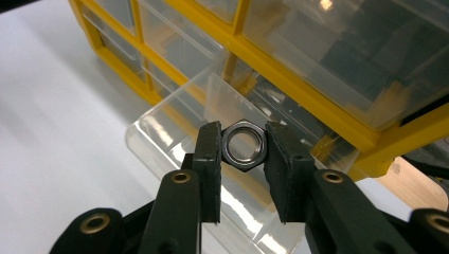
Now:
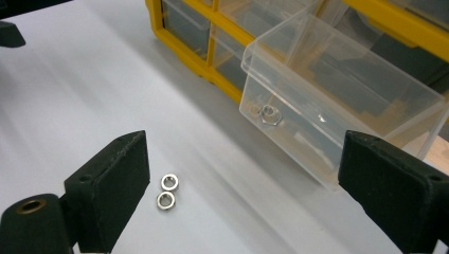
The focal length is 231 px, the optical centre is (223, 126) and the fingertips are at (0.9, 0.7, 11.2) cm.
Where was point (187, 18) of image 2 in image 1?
[117, 46]
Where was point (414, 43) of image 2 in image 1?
[314, 116]
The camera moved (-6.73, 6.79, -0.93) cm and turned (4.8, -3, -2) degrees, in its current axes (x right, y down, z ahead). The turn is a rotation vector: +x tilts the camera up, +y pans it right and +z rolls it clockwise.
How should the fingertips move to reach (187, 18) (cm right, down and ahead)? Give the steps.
In image 1: (117, 46)
Lens distortion: small
With the camera's turn undone = (117, 46) rotated by (-4.8, 3, 2) degrees = (136, 65)
Shift in x = 136 - 187 = -51 px
Pixels from centre = 136 - 223 = -87 px
Depth = (focal length * move right - pixels from centre * move ahead) / shift = (231 * (-6.73) - (-87) * (-0.93)) / (-51) = (-1554.63 - 80.91) / (-51) = -1635.54 / (-51) = 32.1 cm
Right of the camera = (x - centre x) * depth / focal length = (187 - 223) * 32.1 / 231 = -5.0 cm
Down from the camera = (y - centre y) * depth / focal length = (18 - 126) * 32.1 / 231 = -15.0 cm
From the fingertips = (right, down, depth) - fingertips = (-5.0, -15.0, 32.1) - (0.9, 0.7, 11.2) = (-5.9, -15.7, 20.9) cm
Between the fingers? no
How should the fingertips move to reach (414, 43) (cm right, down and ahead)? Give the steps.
In image 1: (314, 116)
Lens distortion: small
With the camera's turn undone = (314, 116) rotated by (-4.8, 3, 2) degrees = (328, 139)
Shift in y = 139 - 43 = 96 px
Pixels from centre = 139 - 126 = 13 px
Depth = (focal length * move down - pixels from centre * move ahead) / shift = (231 * 6.79 - 13 * (-0.93)) / 96 = (1568.49 - (-12.09)) / 96 = 1580.58 / 96 = 16.5 cm
Right of the camera: about 13.8 cm
Down from the camera: about -6.0 cm
From the fingertips = (right, down, depth) - fingertips = (13.8, -6.0, 16.5) - (0.9, 0.7, 11.2) = (12.9, -6.7, 5.3) cm
Between the fingers? no
